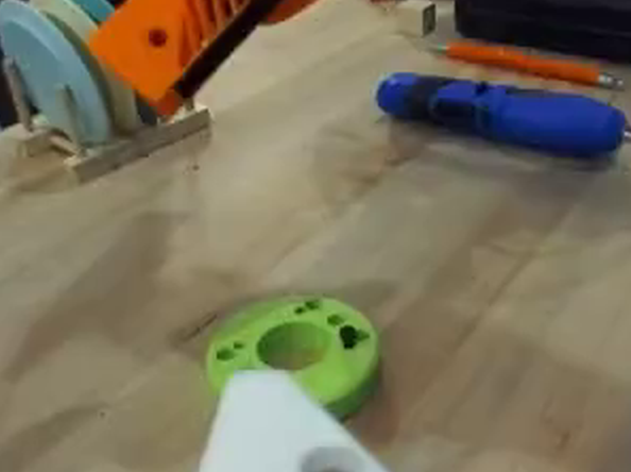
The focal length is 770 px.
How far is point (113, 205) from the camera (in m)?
0.55
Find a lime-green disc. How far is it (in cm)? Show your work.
Location: (302, 334)
Edge pixels: (214, 336), (379, 365)
Size in pixels = √((379 − 214)² + (365 − 336)²) = 168 px
Physical size ≈ 8.9 cm
Distance = focal length × physical size / size in pixels = 770 × 8.9 / 168 = 40.8 cm
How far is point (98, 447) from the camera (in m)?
0.37
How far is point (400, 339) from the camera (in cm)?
43.4
